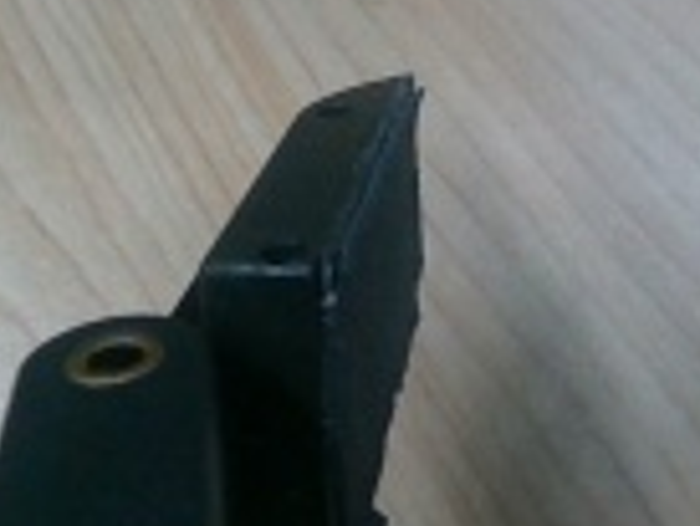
[request] How far does the spot at pixel 615,165 lie from the point of view of this shot? Tell me briefly.
[reply] About 137 millimetres from the camera.
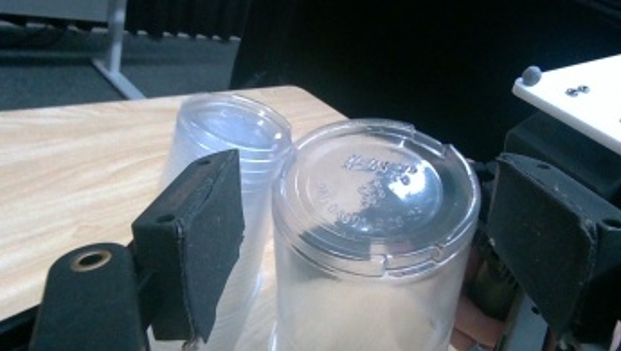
[request] How far does the spot at pixel 357,89 lie from the point of view of this shot? Tell me briefly.
[reply] About 1307 millimetres from the camera.
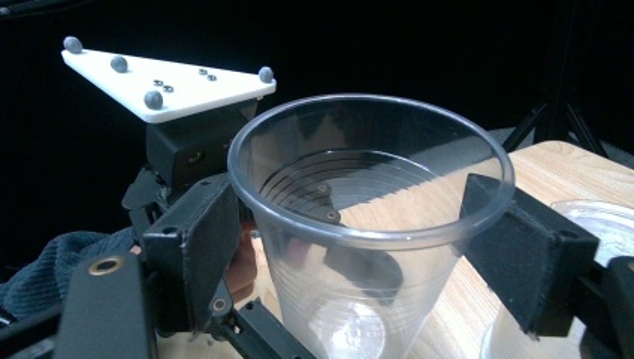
[request] How far does the spot at pixel 555,281 lie from the point of view of this shot? Tell me briefly.
[reply] About 68 millimetres from the camera.
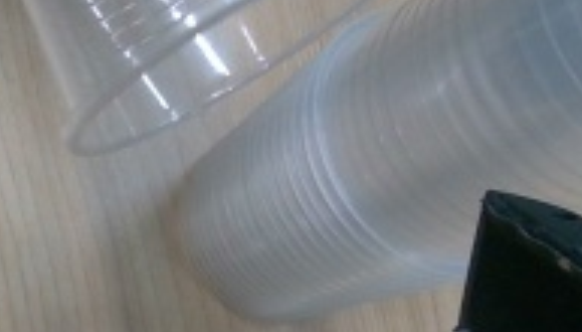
[request] How far does the spot at pixel 16,134 lie from the point of view of this shot? Tell me briefly.
[reply] About 209 millimetres from the camera.
